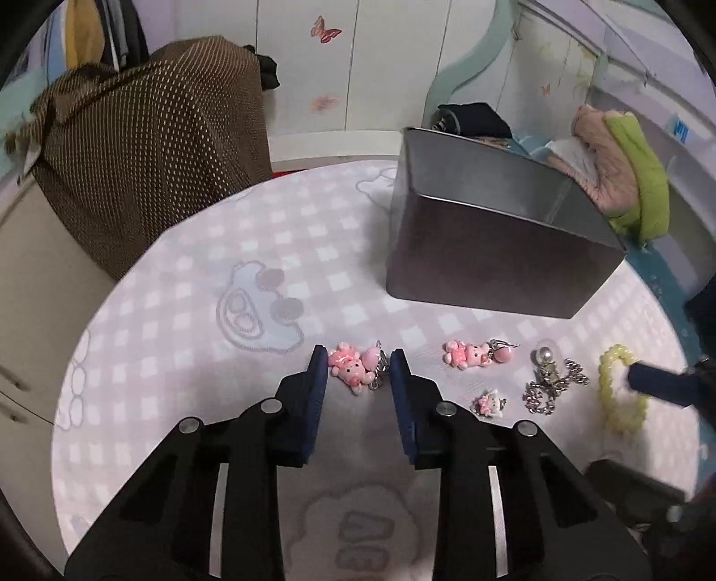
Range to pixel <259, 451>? ~5.9 cm
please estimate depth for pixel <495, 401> ~11.7 cm
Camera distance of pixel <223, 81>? ~40.8 cm
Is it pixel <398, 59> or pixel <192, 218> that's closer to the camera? Pixel <192, 218>
